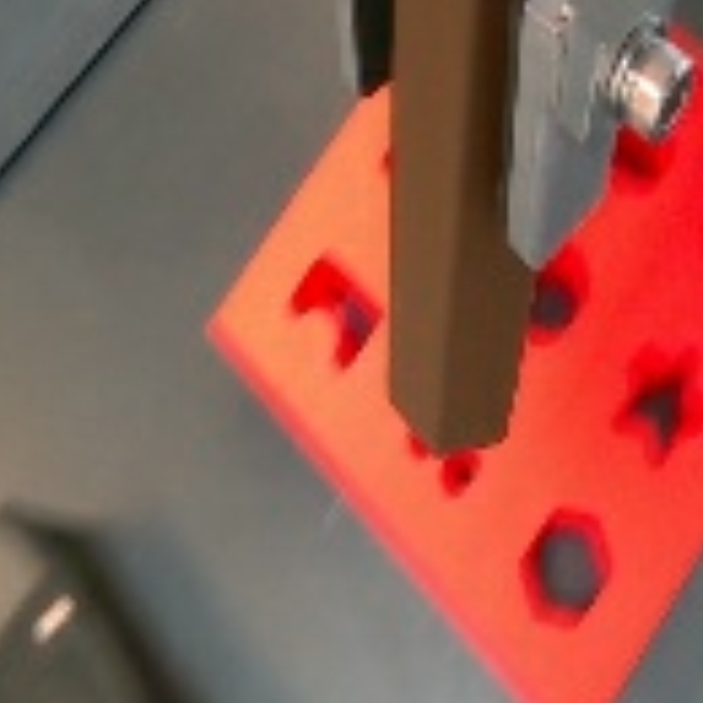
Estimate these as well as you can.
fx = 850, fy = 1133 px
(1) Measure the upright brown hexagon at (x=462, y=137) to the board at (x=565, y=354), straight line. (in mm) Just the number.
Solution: 266
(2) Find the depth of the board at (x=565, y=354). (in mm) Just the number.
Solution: 382
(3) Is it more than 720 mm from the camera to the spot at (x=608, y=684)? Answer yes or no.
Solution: No.
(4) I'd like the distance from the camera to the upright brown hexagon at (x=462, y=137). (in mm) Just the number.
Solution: 130
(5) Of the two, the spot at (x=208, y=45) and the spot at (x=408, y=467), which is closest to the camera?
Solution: spot at (x=408, y=467)
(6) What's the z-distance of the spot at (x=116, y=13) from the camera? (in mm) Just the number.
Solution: 526
